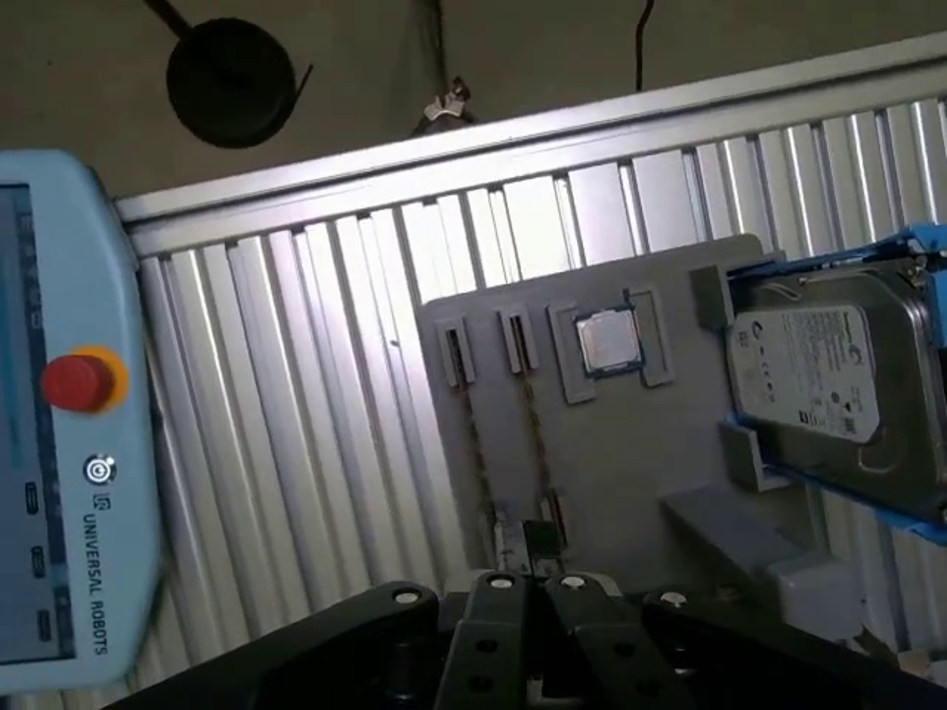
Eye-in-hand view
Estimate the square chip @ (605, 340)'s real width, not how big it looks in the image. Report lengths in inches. 1.3
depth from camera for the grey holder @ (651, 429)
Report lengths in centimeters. 34.8
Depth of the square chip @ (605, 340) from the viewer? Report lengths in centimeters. 33.3
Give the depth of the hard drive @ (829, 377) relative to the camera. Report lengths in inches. 10.0
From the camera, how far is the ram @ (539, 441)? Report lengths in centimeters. 34.4
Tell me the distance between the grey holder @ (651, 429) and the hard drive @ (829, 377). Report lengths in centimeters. 11.2
